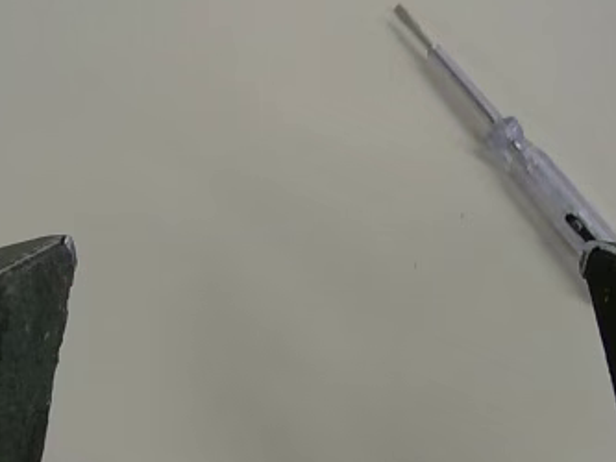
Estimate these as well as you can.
Looking through the camera, pixel <511, 128> is about 0.247 metres away.
Pixel <43, 359> appears at a camera distance of 0.089 metres.
Measured in 3D, the distance from pixel <43, 359> to pixel <529, 161> is 0.191 metres.
Relative to the camera, pixel <529, 161> sits at a depth of 0.243 metres.
